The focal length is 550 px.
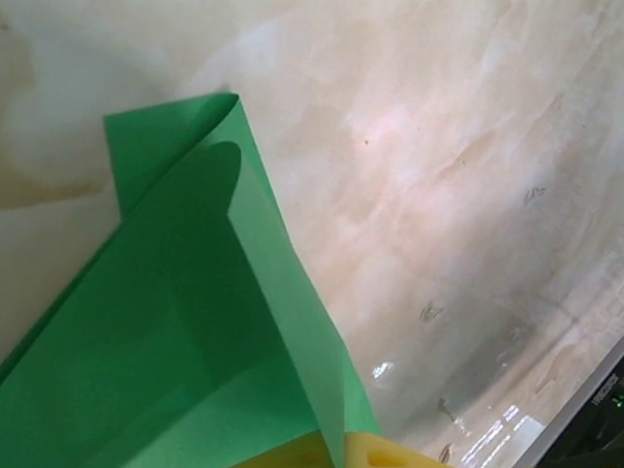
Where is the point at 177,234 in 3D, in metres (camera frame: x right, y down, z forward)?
(-0.019, 0.000, 0.080)

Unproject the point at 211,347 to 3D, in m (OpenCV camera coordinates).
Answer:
(-0.017, 0.019, 0.094)

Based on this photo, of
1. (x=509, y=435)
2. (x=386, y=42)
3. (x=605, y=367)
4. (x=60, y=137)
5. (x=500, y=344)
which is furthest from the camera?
(x=605, y=367)

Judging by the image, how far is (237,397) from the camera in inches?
4.02

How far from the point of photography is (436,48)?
4.21 inches

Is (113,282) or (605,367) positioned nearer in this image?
(113,282)

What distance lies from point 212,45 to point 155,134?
14 mm

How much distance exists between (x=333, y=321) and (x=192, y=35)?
0.069 metres

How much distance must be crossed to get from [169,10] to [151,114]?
13 mm

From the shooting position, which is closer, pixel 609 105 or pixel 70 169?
pixel 70 169

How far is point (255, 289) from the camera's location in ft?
0.304

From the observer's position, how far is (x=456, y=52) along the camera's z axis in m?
0.112

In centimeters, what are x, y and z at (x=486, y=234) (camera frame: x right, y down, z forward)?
(5.1, 0.0, 15.8)

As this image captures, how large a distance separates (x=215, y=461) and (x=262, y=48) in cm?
7.7

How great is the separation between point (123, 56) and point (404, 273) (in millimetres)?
86

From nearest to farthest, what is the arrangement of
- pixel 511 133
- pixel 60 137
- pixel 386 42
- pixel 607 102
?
1. pixel 60 137
2. pixel 386 42
3. pixel 511 133
4. pixel 607 102

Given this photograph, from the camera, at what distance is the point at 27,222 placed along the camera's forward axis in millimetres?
67

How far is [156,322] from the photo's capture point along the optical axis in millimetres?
85

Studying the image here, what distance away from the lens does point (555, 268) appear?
21.7 cm

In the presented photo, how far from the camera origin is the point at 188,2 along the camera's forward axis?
2.74 inches

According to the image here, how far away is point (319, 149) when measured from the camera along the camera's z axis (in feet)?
0.315

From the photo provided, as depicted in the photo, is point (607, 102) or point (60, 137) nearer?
point (60, 137)

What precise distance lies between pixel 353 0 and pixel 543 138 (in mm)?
94
